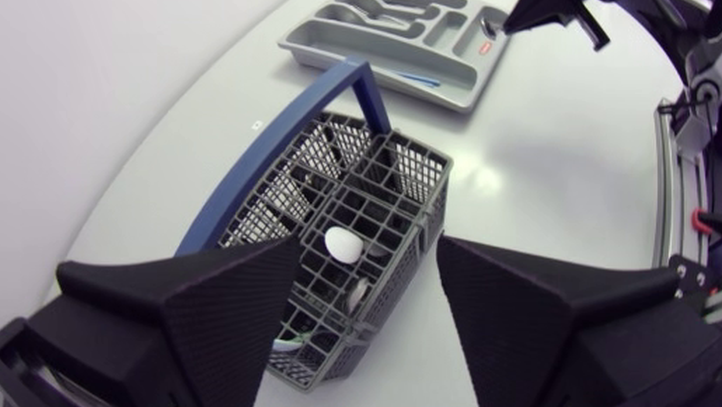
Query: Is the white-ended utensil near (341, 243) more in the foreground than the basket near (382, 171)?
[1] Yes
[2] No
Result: 1
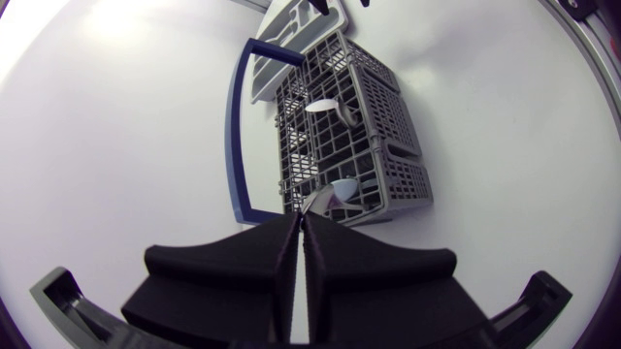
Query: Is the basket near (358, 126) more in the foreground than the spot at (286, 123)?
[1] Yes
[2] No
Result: 1
